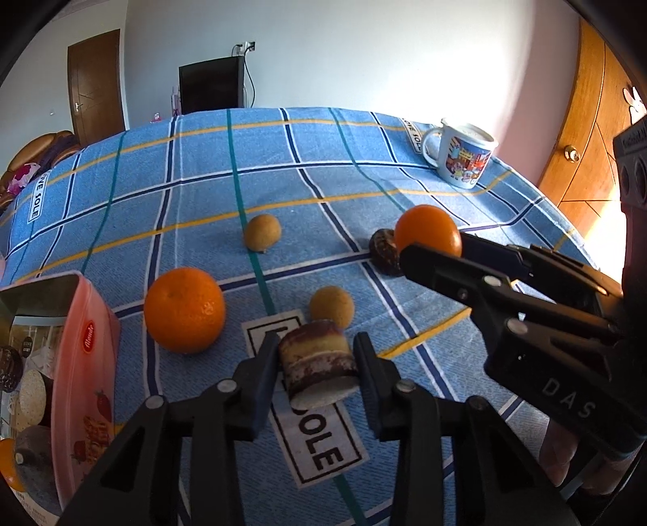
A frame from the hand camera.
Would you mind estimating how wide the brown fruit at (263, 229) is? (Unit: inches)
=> 1.1
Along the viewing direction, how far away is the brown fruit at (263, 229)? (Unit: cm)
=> 16.8
